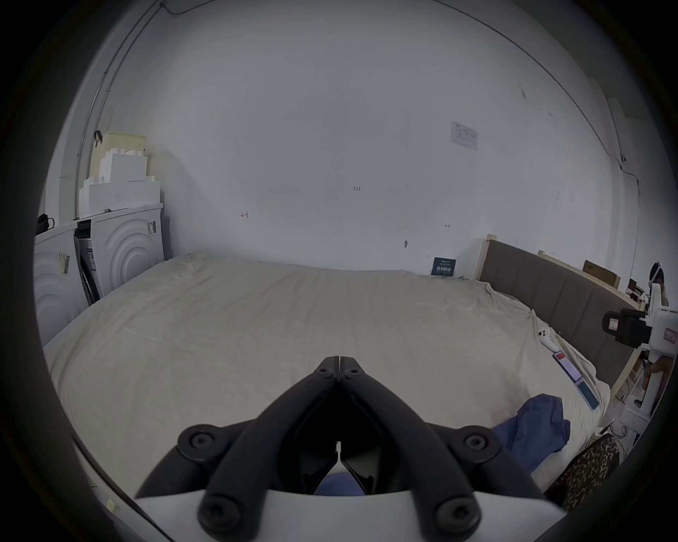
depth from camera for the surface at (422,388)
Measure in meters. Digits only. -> 0.381
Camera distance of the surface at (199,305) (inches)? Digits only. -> 22.3
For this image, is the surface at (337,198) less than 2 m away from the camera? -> Yes
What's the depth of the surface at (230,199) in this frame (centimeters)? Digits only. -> 103.2
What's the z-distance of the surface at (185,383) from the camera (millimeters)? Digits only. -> 295
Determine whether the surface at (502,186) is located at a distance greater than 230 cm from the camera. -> No
